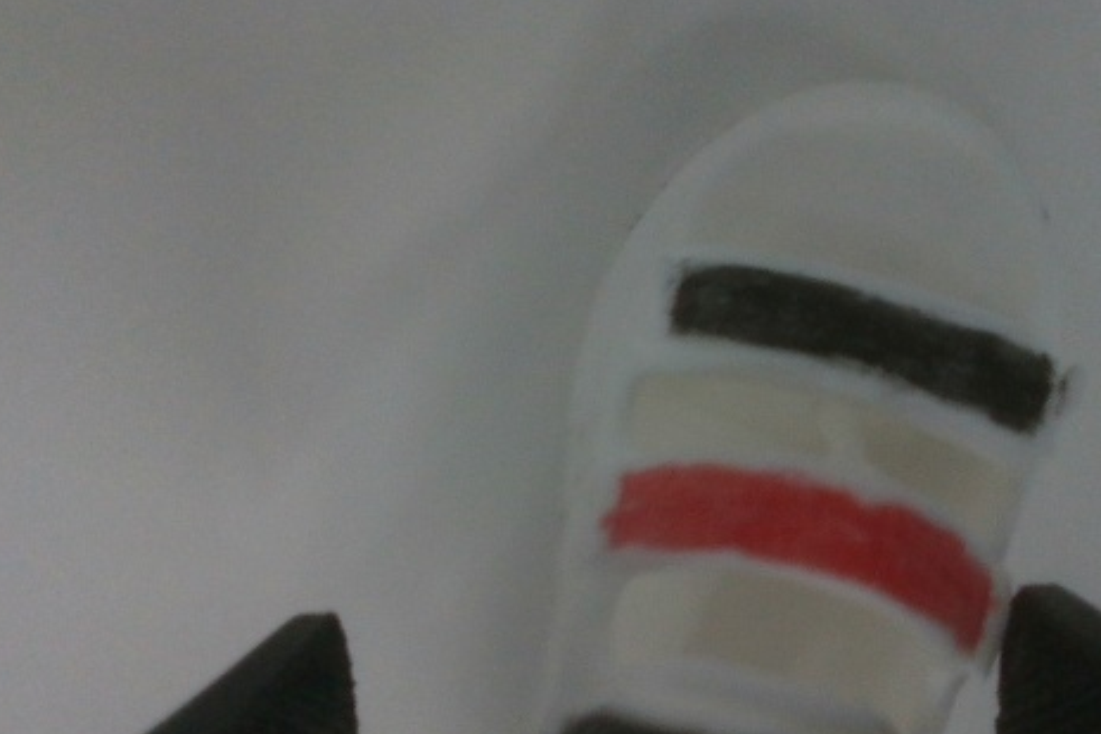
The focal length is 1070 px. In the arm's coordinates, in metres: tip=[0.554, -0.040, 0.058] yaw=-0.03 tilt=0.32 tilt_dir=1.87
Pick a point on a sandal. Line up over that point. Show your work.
Sandal: pixel (824, 488)
Where the gripper would land: (690, 677)
Offset right in the image ≈ 0.015 m
Offset up in the image ≈ 0.023 m
Image right, in the arm's axes = (cos(yaw), sin(yaw)) = (cos(-0.03), sin(-0.03)) = (1.000, -0.030)
Image up, in the arm's axes = (-sin(yaw), cos(yaw)) = (0.030, 1.000)
Move = offset right · image right + offset up · image up = 0.015 · (1.000, -0.030) + 0.023 · (0.030, 1.000) = (0.016, 0.023) m
New position = tip + move = (0.554, -0.040) + (0.016, 0.023) = (0.570, -0.017) m
Distance to move = √(0.016² + 0.023²) = 0.028 m
Lined up before moving (within 0.02 m)? 0.028 ≥ 0.02, so no
